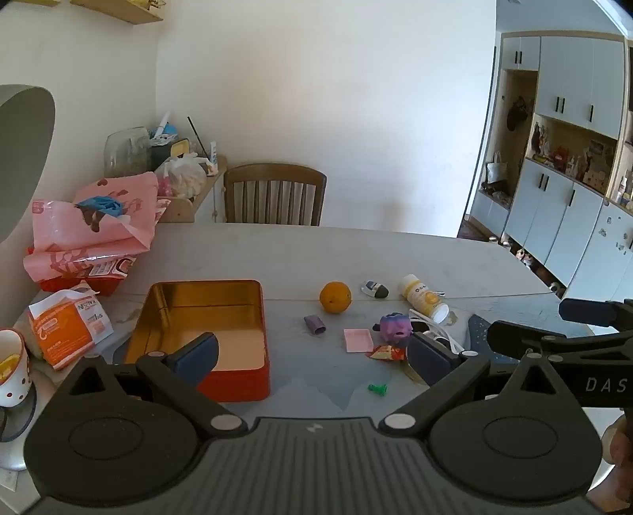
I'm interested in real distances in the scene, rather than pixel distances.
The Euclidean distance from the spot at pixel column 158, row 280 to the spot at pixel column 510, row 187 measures 335.0cm.
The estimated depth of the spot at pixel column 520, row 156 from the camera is 244.2cm.
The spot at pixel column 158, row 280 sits 53.3cm from the camera.
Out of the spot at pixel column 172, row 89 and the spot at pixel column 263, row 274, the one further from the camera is the spot at pixel column 172, row 89.
